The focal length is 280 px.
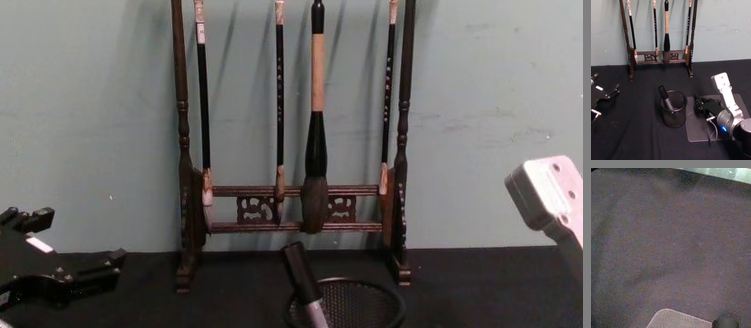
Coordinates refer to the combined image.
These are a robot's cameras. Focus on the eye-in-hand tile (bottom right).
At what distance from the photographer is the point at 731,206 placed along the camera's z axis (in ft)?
1.051

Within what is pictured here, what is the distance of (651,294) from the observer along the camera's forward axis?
234mm

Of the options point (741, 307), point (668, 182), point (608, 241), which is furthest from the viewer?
point (668, 182)

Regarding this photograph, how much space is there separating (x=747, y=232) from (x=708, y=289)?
8.5 centimetres

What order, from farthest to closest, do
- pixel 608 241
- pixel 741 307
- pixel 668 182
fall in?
pixel 668 182, pixel 608 241, pixel 741 307

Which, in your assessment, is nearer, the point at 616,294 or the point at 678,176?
the point at 616,294

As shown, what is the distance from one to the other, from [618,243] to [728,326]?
6.43 inches

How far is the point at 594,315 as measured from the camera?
22.5cm

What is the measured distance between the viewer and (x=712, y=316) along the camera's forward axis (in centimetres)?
21.2

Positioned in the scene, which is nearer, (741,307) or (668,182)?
(741,307)

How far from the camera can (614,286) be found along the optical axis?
24.6cm

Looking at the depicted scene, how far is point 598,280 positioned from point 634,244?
5.2cm

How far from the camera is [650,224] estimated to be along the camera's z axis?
1.004ft

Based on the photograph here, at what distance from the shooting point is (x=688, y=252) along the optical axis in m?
0.268

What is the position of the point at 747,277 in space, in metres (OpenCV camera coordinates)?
(0.066, 0.026, 0.238)

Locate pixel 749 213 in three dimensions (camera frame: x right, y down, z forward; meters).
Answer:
(0.088, -0.038, 0.307)

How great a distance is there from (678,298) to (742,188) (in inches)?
7.30

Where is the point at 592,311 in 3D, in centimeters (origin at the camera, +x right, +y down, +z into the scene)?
(-6.1, 5.0, 22.8)

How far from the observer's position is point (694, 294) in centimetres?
23.0

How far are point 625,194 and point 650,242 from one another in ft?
0.317

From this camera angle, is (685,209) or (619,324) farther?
(685,209)

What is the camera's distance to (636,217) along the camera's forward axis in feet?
1.043
